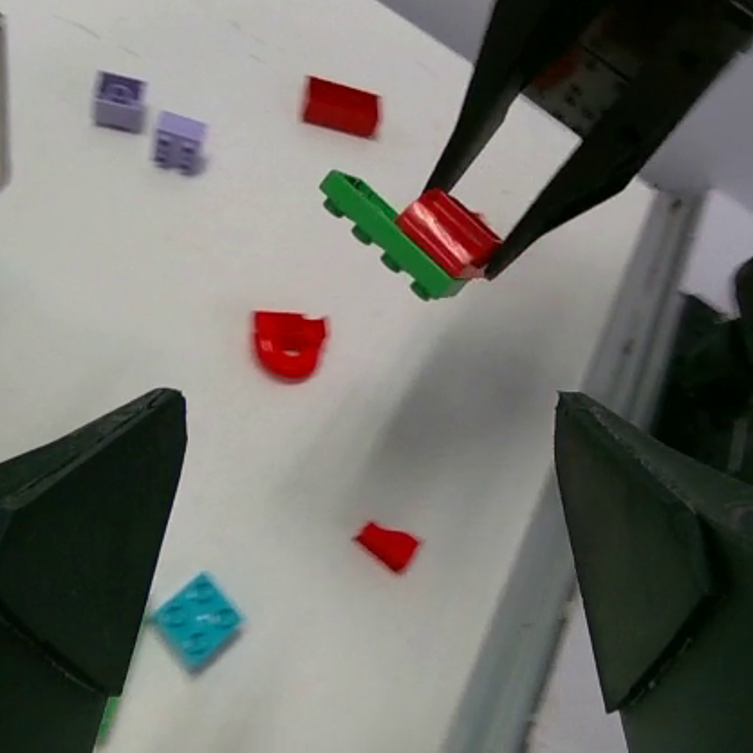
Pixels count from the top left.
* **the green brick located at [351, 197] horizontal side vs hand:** left
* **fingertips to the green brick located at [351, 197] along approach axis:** 4.9 in
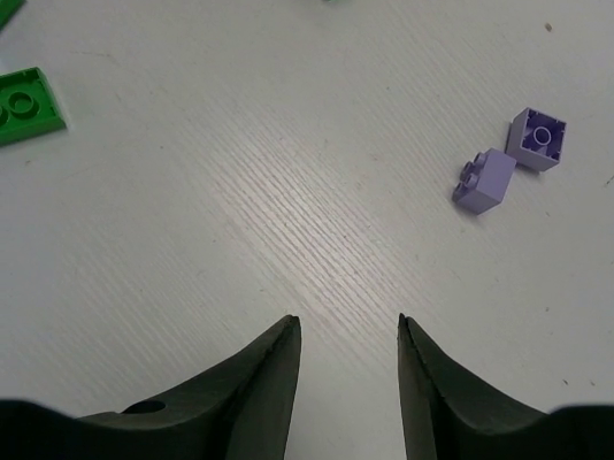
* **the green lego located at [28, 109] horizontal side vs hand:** left
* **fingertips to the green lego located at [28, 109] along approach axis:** 5.7 in
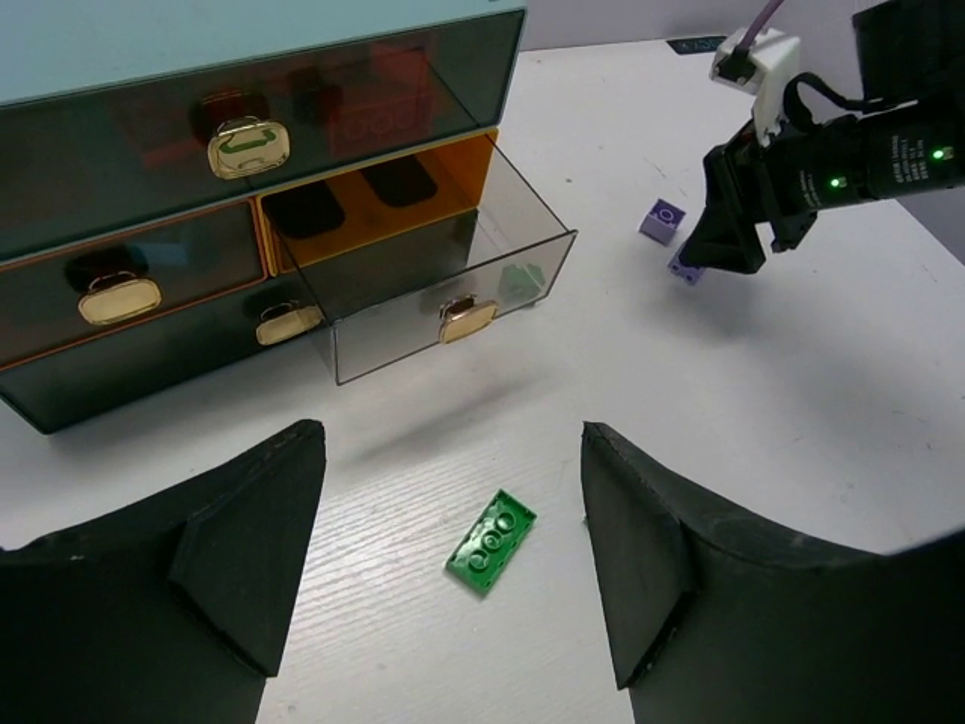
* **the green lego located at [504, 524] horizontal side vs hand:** right
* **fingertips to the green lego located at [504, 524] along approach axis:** 3.6 in
